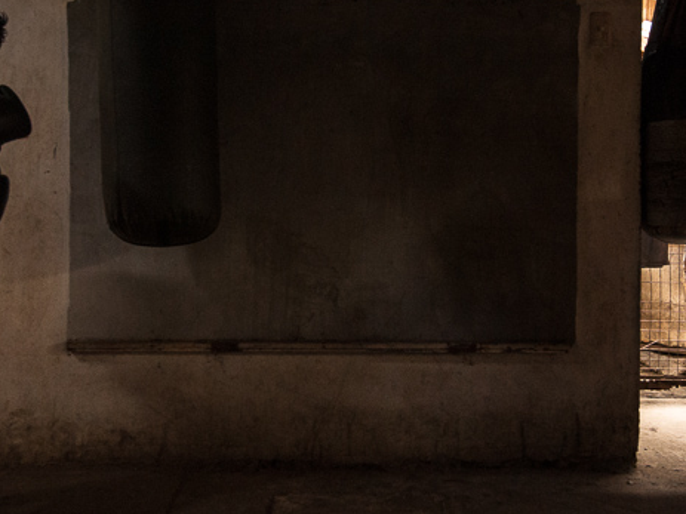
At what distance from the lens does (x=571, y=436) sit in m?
3.25

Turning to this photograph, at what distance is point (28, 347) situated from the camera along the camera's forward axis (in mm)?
3360

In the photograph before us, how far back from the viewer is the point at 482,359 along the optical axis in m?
3.25

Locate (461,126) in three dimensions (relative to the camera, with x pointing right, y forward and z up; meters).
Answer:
(0.49, 3.23, 0.54)

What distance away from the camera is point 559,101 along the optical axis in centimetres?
321

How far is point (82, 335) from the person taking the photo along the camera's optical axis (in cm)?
332

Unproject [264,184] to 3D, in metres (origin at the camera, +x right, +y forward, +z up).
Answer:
(-0.32, 3.27, 0.30)

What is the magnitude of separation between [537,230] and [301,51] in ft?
3.98

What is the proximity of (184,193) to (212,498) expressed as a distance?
1105 mm

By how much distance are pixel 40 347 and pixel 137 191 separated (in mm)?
1091

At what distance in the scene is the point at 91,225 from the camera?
10.9ft

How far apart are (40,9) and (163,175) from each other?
1.23 m

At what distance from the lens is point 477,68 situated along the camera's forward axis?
10.6ft

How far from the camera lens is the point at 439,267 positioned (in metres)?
3.24

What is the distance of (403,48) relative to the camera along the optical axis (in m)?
3.24

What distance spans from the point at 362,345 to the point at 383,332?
101mm

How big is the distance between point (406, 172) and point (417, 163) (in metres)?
0.06

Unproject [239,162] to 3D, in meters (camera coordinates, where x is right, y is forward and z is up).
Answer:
(-0.42, 3.26, 0.39)
